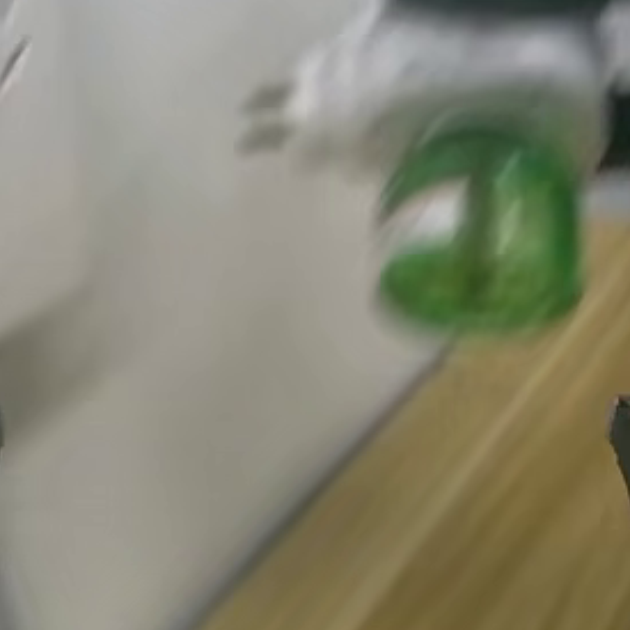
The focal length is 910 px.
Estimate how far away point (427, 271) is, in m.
0.184
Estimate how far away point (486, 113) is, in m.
0.181
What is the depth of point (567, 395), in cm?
43.1
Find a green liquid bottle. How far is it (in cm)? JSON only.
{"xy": [479, 205], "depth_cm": 17.8}
